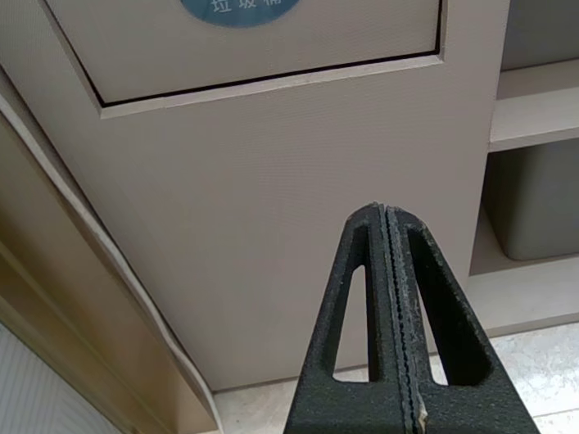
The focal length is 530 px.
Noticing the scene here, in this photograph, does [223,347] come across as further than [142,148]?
Yes

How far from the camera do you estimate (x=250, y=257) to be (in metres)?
0.650

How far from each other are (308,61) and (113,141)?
195 millimetres

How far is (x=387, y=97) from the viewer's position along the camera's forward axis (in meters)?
0.497

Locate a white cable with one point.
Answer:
(83, 214)

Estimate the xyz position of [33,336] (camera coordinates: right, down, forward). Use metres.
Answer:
(-0.268, 0.127, 0.577)

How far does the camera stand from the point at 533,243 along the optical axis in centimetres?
86.6

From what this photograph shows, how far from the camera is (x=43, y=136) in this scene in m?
0.507

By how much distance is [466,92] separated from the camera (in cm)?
49.9

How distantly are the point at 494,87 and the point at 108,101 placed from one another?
35.7 cm

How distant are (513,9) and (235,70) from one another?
0.311 meters

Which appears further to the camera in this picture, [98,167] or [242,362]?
[242,362]

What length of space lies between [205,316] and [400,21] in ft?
1.513

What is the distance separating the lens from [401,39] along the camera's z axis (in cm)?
47.3

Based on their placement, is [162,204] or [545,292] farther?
[545,292]

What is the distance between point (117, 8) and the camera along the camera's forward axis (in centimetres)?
43.8

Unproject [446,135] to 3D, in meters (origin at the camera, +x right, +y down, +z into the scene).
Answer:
(0.158, -0.082, 0.534)

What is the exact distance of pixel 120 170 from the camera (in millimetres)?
541
